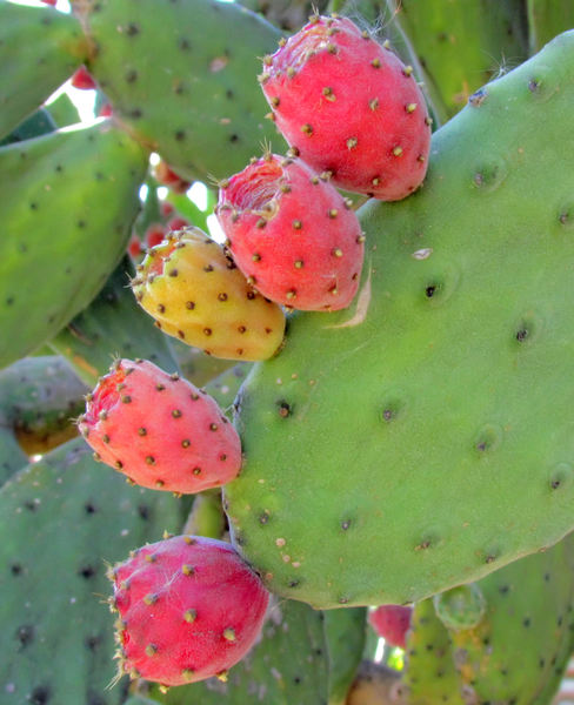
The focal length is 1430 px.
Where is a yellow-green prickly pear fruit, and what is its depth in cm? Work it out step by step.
Position in the image: (206, 299)
Endpoints: (147, 254), (275, 351)
Span in pixels = √((275 − 147)² + (351 − 254)²) = 161 px
Actual span ≈ 6.0 cm
Distance from the camera = focal length × actual span ÷ span in pixels = 1430 × 6.0 ÷ 161 = 53.3 cm
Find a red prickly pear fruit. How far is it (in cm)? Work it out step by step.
Position in the image: (349, 107)
Endpoints: (291, 39), (415, 187)
Span in pixels = √((415 − 291)² + (187 − 39)²) = 193 px
Actual span ≈ 7.0 cm
Distance from the camera = focal length × actual span ÷ span in pixels = 1430 × 7.0 ÷ 193 = 51.9 cm
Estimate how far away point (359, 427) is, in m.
0.551
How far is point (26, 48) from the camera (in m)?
0.776
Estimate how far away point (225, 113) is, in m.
0.791
